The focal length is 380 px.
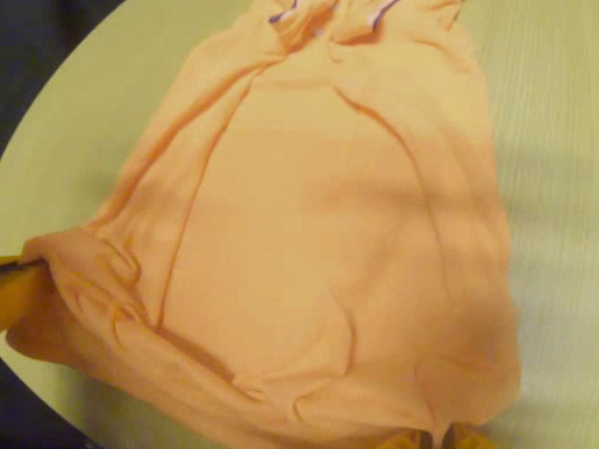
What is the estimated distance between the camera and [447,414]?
13.3 centimetres

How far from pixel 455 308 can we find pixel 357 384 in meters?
0.060

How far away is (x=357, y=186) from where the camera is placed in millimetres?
195

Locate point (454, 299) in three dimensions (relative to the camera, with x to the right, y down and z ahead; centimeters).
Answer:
(6.9, 3.9, 15.5)

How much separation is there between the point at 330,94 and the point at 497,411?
226 millimetres

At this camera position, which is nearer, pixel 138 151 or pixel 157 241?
pixel 157 241

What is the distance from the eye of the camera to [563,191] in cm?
15.7

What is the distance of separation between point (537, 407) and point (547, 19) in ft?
1.028

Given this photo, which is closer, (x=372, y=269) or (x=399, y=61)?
(x=372, y=269)

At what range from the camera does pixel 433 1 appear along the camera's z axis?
239mm

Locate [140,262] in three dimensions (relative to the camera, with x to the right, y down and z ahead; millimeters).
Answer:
(-105, 23, 225)

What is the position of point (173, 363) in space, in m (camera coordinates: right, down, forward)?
(-0.075, 0.080, 0.186)

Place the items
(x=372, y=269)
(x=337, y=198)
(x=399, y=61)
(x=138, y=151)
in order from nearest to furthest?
(x=372, y=269)
(x=337, y=198)
(x=399, y=61)
(x=138, y=151)

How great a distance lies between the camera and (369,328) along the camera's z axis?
164 mm

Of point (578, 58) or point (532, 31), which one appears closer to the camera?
point (578, 58)

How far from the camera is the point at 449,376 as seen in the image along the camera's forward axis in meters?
0.140

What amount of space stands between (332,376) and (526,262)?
0.113 m

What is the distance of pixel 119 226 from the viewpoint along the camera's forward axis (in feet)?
0.800

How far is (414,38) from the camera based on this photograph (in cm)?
22.6

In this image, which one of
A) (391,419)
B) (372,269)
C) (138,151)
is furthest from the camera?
(138,151)

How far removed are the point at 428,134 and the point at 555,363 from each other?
150mm

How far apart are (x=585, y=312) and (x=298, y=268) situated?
147 mm

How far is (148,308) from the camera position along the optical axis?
0.212 metres
